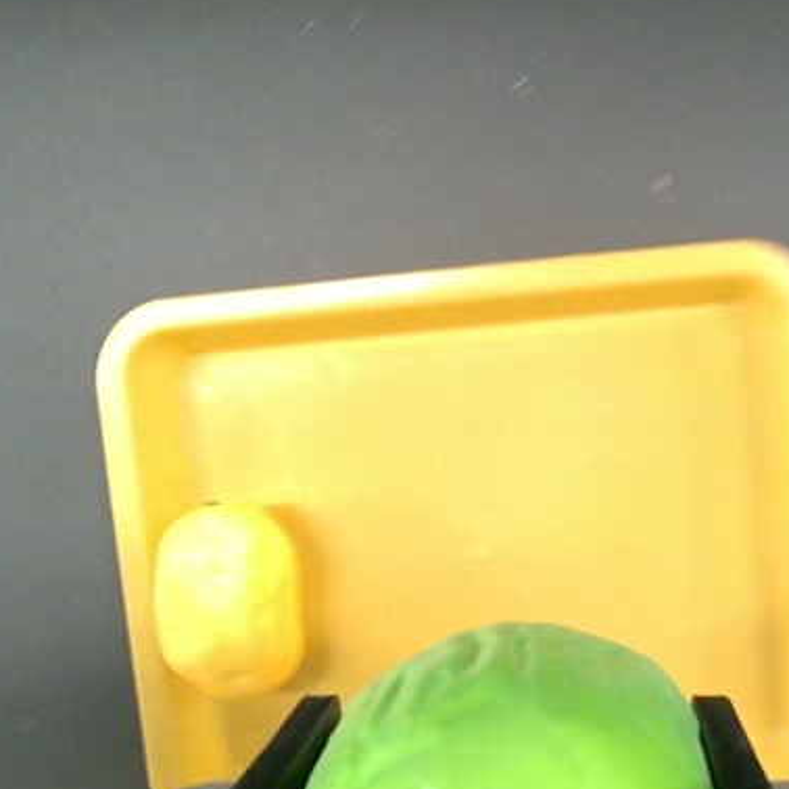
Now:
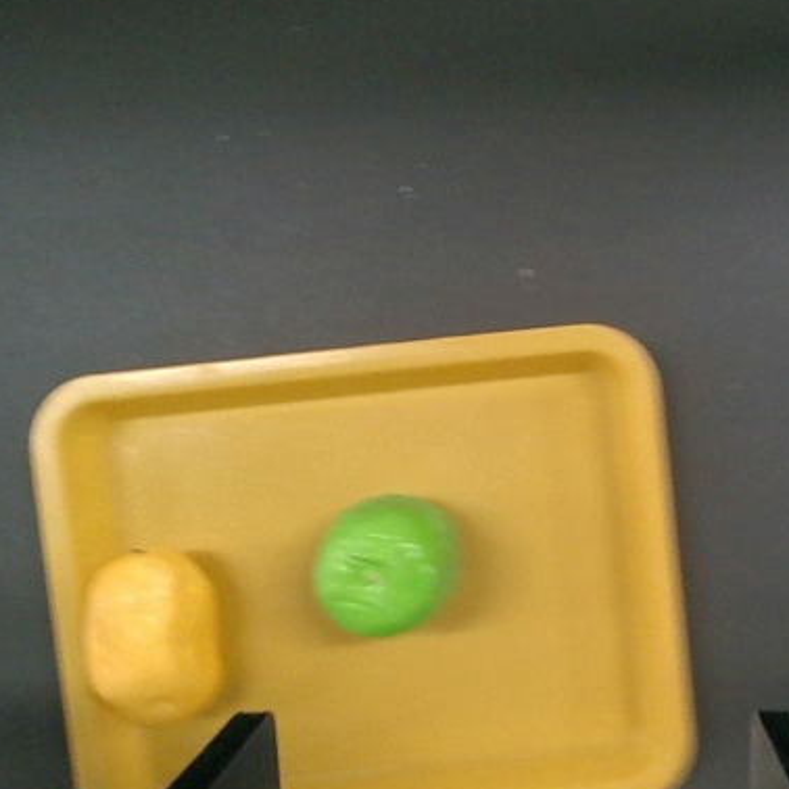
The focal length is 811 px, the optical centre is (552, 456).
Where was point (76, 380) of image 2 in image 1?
[146, 307]
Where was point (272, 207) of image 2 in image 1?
[365, 106]
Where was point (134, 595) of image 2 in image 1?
[208, 555]
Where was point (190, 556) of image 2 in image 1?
[271, 510]
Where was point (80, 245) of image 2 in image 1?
[151, 152]
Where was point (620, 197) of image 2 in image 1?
[780, 88]
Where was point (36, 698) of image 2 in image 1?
[105, 662]
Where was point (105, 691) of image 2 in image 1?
[175, 661]
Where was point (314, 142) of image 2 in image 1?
[414, 27]
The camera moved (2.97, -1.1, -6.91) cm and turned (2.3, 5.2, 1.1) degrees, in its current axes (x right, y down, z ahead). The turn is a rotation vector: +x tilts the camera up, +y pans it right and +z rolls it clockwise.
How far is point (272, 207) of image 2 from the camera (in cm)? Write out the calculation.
Match in image 1: (365, 106)
Lens distortion: small
Corrected for the turn = (365, 106) rotated by (-2.3, -5.2, -1.1) degrees = (283, 140)
Parallax in y = 140 - 207 = -67 px
Pixels from centre = 140 - 456 = -316 px
Depth = (focal length * move down - pixels from centre * move ahead) / parallax = (811 * (-1.1) - (-316) * (-6.91)) / (-67) = (-892.1 - 2183.56) / (-67) = -3075.66 / (-67) = 45.9 cm
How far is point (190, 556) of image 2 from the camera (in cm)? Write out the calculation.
Match in image 1: (271, 510)
Lens distortion: small
Corrected for the turn = (271, 510) rotated by (-2.3, -5.2, -1.1) degrees = (186, 552)
Parallax in x = 186 - 190 = -4 px, too small to triangulate
Estimated depth ≈ 45.0 cm
